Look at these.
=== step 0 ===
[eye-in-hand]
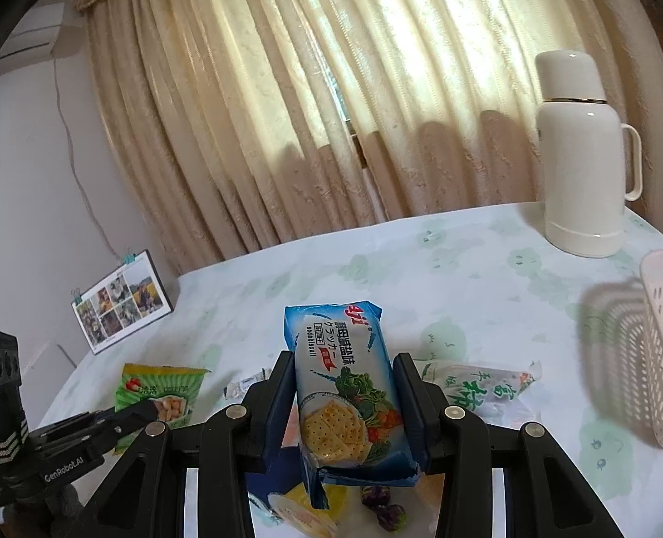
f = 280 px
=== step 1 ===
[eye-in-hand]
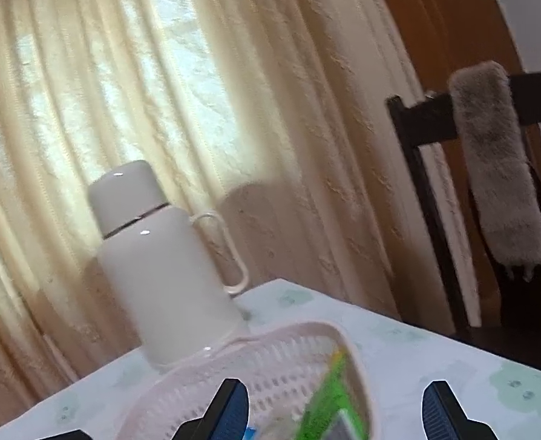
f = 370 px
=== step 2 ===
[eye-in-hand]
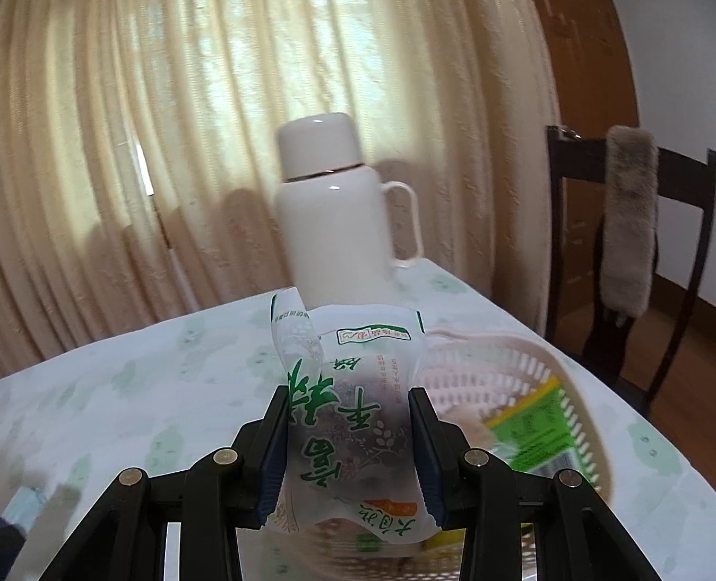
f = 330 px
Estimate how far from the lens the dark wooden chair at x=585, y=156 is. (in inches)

19.8 inches.

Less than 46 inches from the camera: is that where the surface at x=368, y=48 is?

Yes.

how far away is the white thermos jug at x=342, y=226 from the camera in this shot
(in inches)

12.4 inches.

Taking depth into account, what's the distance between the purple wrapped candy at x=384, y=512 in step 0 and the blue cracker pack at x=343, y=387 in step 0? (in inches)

3.9 inches.

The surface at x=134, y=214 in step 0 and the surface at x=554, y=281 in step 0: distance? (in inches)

58.1 inches.

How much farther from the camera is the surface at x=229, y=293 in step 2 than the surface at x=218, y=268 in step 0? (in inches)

11.5 inches.

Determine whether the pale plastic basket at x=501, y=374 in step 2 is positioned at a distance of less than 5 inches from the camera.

No.

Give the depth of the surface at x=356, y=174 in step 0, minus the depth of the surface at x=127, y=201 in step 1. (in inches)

17.0 inches.

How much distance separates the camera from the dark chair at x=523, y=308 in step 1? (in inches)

23.8 inches.

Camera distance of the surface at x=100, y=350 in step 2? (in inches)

15.5 inches.

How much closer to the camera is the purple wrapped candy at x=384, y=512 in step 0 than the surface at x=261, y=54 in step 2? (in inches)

21.6 inches.

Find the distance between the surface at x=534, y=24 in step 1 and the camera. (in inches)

55.7 inches.

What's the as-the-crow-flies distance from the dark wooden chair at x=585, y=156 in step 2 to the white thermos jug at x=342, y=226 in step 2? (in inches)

21.9 inches.

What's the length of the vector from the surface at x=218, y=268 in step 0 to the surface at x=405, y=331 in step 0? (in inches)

16.3 inches.

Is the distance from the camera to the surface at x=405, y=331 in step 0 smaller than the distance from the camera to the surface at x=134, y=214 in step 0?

Yes.

